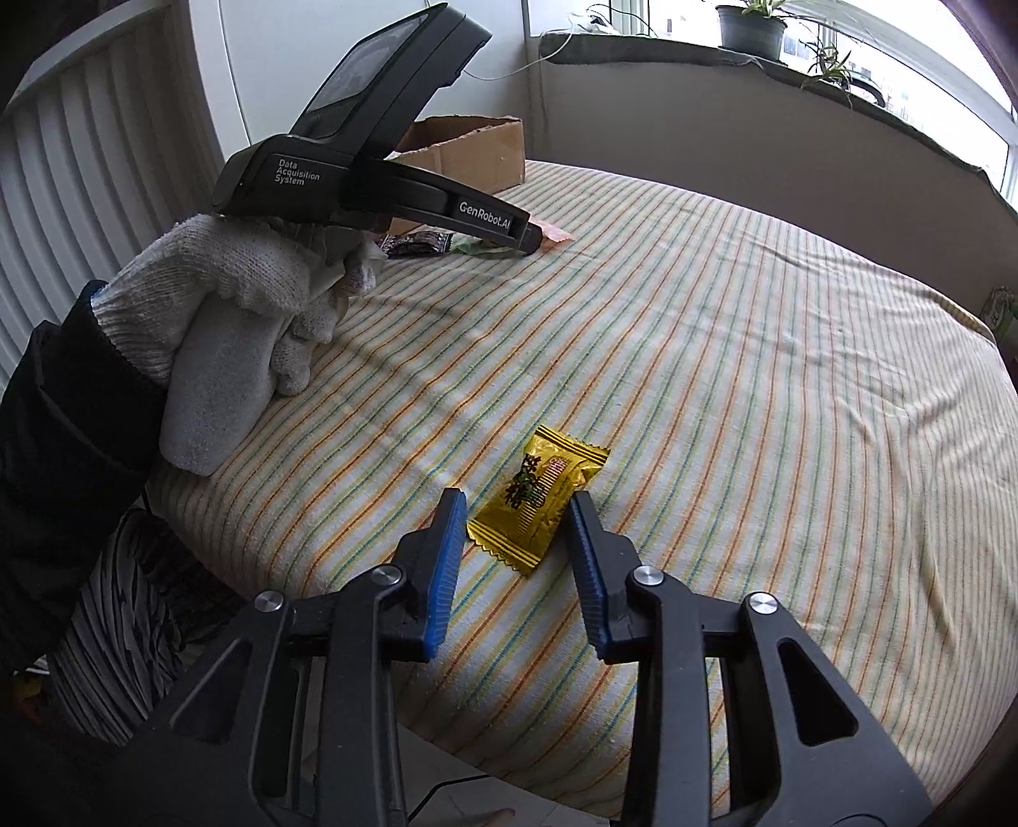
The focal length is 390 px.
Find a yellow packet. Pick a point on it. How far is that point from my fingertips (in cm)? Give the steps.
Where the fingertips would meet: at (514, 509), depth: about 12.9 cm
Yellow packet: at (514, 527), depth: about 11.9 cm
Ahead = object depth - fingertip depth = 11.9 - 12.9 = -1.0 cm
Right of the fingertips: about 0.0 cm
Down from the fingertips: about 0.3 cm
Distance = sqrt(ahead^2 + right^2 + down^2) = sqrt((-1.0)^2 + 0.0^2 + 0.3^2) = 1.0 cm
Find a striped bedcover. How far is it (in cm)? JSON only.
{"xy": [807, 423], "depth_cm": 13.7}
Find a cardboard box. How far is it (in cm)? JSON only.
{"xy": [475, 150], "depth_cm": 26.8}
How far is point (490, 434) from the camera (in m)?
0.148
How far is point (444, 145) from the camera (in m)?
0.245
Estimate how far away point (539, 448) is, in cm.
12.8
